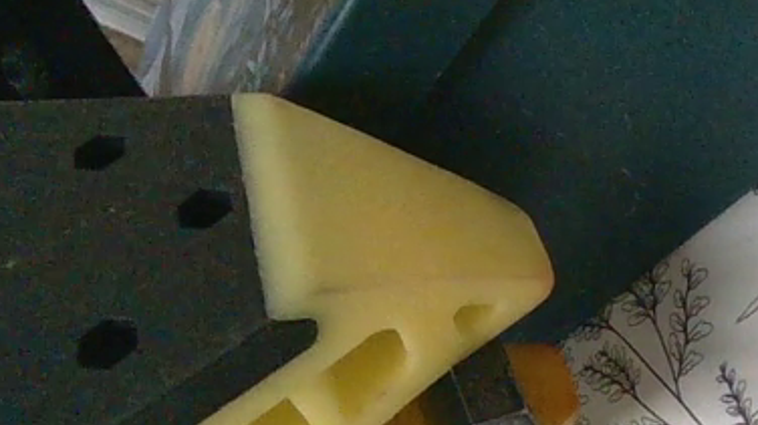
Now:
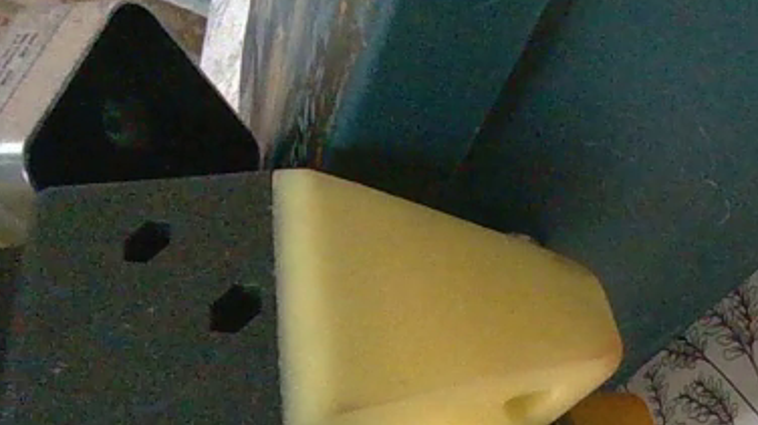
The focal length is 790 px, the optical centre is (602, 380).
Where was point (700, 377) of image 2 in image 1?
[604, 347]
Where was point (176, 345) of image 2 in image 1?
moved
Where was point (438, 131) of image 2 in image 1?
moved
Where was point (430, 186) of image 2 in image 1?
moved
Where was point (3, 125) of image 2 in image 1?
out of view
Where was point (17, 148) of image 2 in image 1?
out of view
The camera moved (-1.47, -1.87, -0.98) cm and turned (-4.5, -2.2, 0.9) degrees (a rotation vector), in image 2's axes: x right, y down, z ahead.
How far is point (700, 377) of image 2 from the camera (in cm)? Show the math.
In image 1: (604, 347)
Lens distortion: small
Without the rotation = (604, 347) rotated by (4.5, 2.2, -0.9) degrees = (633, 284)
Disparity in y = 284 - 377 = -93 px
Pixels from centre = 284 - 380 = -96 px
Depth = (focal length * move down - pixels from centre * move ahead) / disparity = (790 * (-1.87) - (-96) * (-0.98)) / (-93) = (-1477.3 - 94.08) / (-93) = -1571.38 / (-93) = 16.9 cm
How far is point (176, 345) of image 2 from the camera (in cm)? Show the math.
In image 1: it moved, so can't triangulate
Depth by eye ≈ 7.6 cm
